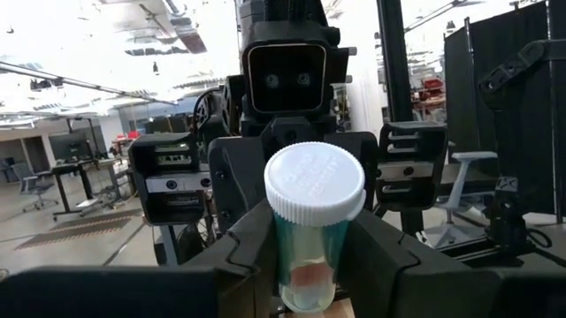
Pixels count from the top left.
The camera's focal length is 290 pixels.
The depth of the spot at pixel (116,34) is 4454 mm.
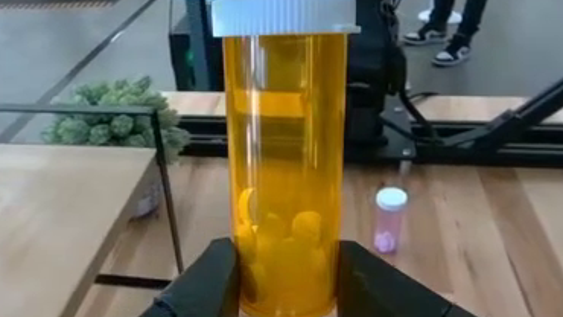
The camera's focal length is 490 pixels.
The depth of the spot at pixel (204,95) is 770 mm.
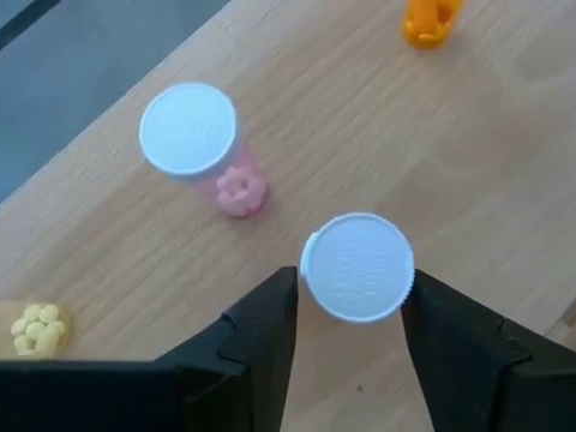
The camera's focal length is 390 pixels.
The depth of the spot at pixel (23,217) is 173 mm.
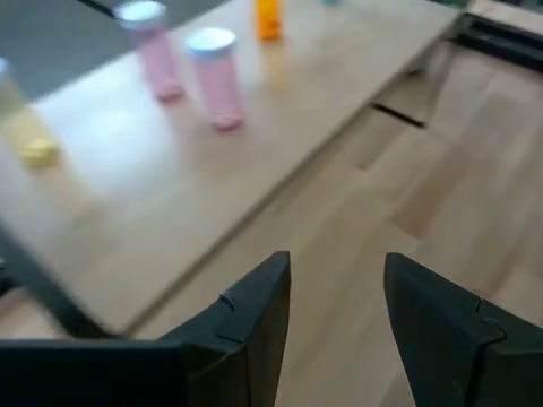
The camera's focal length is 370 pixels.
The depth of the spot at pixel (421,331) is 77 mm.
